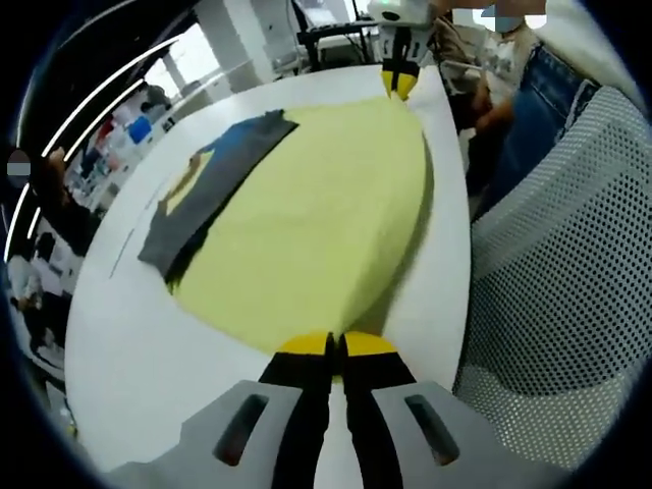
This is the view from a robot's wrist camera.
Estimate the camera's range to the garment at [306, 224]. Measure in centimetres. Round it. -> 19 centimetres from the camera.
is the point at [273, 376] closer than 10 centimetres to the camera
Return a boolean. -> True
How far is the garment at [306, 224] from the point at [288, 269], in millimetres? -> It comes to 45 millimetres.
